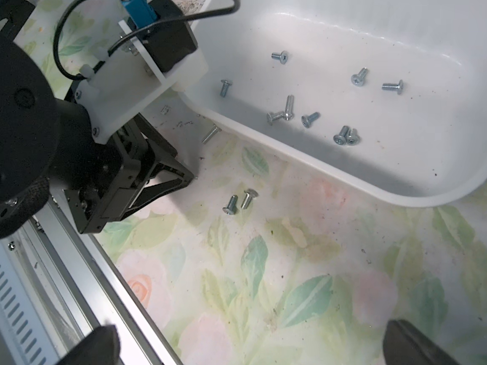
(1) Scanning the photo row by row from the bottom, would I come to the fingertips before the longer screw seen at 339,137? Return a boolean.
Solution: True
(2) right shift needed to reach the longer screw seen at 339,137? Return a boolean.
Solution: True
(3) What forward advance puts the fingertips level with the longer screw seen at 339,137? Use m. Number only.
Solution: 0.179
